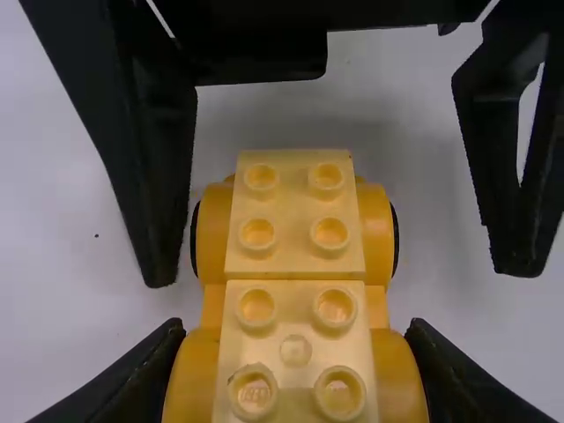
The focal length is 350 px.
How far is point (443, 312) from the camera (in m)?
0.11
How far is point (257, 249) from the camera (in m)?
0.08
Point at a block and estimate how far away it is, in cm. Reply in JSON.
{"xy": [296, 363], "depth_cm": 6.6}
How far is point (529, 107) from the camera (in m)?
0.16
